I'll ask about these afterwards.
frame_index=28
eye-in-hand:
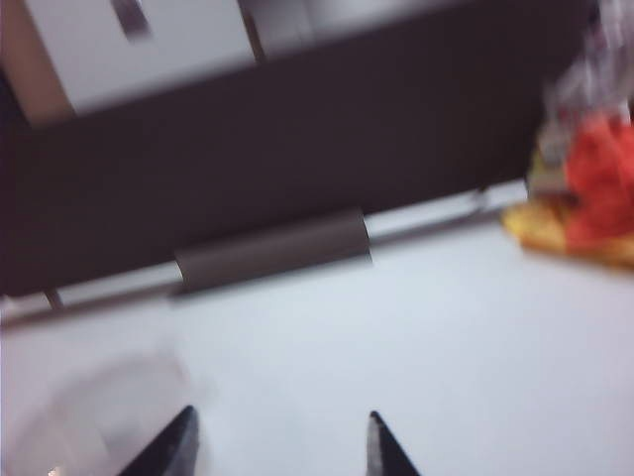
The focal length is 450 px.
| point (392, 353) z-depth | 506 mm |
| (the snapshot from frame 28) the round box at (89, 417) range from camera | 445 mm |
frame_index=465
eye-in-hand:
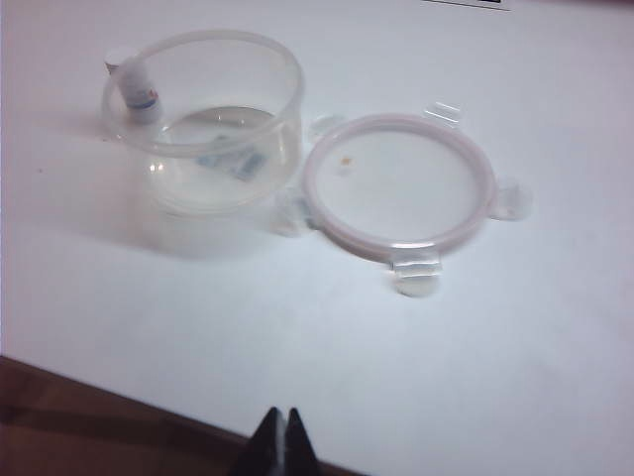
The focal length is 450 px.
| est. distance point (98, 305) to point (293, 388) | 153 mm |
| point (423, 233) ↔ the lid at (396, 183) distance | 56 mm |
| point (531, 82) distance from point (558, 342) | 289 mm |
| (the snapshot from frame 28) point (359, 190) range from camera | 828 mm |
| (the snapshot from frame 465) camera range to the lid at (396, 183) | 378 mm |
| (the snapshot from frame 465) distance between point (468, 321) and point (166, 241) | 231 mm |
